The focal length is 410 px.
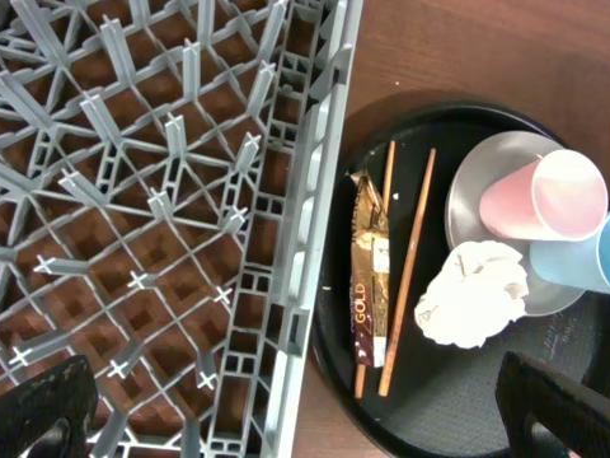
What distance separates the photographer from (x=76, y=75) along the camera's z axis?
0.341 m

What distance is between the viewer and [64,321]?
0.317m

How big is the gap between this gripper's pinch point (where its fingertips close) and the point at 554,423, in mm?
52

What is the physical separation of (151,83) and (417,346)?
338mm

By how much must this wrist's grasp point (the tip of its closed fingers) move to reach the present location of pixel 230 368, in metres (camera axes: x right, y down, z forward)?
(-0.058, 0.079, 0.239)

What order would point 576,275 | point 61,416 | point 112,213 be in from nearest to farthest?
1. point 61,416
2. point 112,213
3. point 576,275

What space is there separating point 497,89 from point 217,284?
365mm

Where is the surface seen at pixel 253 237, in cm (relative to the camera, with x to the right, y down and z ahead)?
(-4.5, 0.7, 35.7)

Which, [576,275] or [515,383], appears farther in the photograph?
[576,275]

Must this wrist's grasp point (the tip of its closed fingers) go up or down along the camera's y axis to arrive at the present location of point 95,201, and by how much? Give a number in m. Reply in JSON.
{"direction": "up", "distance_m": 0.054}

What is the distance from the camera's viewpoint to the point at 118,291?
1.081 feet

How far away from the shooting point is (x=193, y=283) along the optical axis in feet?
1.127

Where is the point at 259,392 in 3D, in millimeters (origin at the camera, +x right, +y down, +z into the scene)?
(-37, 134, 337)

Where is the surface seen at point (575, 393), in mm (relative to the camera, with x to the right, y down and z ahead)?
(47, 29, 72)

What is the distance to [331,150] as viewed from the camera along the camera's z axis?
28.5cm

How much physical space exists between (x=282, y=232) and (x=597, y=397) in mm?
290

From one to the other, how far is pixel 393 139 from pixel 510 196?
0.118m

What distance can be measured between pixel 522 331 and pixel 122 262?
0.388 m

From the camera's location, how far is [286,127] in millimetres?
368

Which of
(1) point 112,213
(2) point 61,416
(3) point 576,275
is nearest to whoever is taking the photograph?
(2) point 61,416

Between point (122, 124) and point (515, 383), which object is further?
point (122, 124)

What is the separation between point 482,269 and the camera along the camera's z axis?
359 millimetres

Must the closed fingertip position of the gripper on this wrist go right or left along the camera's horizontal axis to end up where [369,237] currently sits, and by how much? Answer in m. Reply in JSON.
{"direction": "right", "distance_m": 0.058}

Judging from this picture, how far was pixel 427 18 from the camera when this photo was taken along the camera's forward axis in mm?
444

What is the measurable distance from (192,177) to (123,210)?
6.0 centimetres

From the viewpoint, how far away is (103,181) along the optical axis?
0.322 meters

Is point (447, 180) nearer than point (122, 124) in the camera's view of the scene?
No
